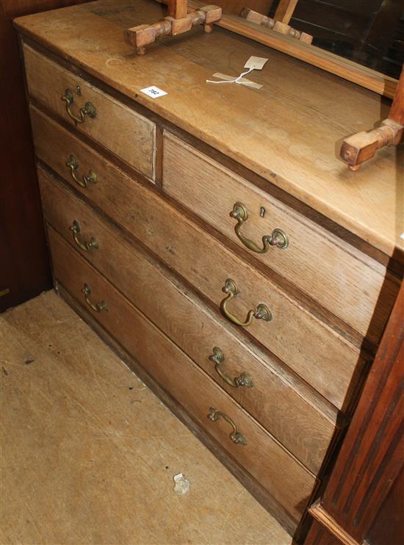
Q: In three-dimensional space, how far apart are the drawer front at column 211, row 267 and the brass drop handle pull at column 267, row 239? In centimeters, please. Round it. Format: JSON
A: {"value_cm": 20}
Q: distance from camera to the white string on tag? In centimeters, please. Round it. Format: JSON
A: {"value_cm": 157}
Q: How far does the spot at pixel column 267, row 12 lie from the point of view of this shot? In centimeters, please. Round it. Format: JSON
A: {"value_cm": 181}
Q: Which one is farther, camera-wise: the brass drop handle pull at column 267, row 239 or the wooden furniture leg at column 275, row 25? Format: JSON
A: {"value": "wooden furniture leg"}
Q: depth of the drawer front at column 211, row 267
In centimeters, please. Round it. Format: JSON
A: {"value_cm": 156}
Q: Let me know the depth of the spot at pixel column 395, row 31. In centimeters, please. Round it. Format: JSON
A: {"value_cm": 163}
